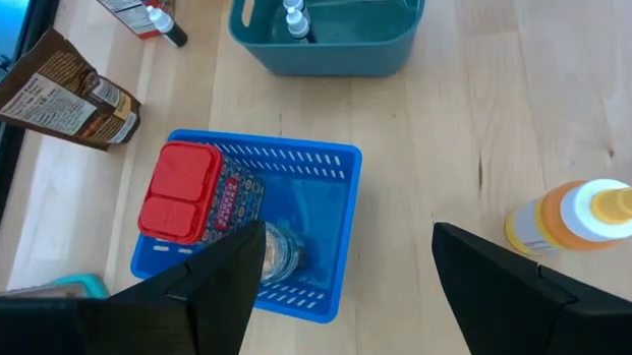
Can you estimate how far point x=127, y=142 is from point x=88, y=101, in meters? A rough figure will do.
0.06 m
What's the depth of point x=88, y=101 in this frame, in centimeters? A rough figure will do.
29 cm
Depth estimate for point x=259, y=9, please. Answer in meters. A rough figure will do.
0.31 m
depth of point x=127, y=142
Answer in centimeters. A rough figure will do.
34 cm
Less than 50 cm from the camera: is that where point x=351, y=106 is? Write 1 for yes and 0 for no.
1
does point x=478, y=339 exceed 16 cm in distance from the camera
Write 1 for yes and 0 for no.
0
